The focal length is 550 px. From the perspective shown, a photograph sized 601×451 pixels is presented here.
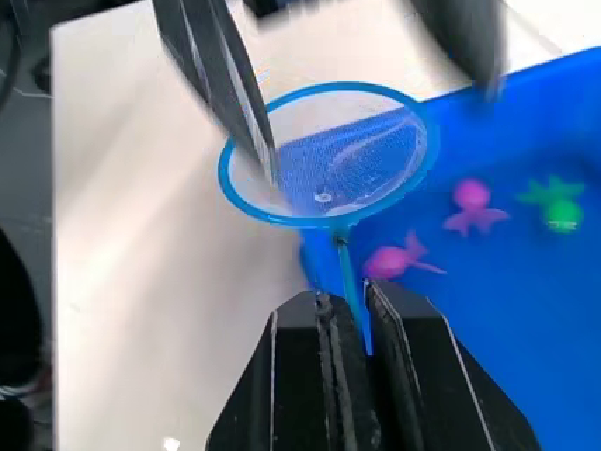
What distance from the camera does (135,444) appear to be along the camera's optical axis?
0.27 meters

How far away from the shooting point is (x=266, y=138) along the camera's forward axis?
0.483 feet

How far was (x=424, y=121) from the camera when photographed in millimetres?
175

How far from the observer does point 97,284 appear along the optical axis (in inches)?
13.44

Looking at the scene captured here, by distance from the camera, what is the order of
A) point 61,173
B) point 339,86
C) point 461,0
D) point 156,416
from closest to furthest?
point 461,0 → point 339,86 → point 156,416 → point 61,173

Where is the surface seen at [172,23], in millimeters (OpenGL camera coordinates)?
(-30, 47, -132)

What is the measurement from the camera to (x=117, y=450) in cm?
26.5

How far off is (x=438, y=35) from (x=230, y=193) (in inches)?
2.78

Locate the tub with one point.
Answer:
[568,106]

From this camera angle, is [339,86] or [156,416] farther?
[156,416]

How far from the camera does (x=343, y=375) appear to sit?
0.219ft

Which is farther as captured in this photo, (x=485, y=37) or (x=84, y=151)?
(x=84, y=151)

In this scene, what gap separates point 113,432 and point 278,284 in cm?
11.4

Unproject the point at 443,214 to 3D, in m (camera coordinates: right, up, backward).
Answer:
(0.079, 0.006, -0.303)

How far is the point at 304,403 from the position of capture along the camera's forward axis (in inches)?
2.44

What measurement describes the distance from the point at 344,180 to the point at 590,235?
0.18 m

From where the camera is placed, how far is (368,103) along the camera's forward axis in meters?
0.18

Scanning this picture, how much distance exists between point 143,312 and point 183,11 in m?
0.23
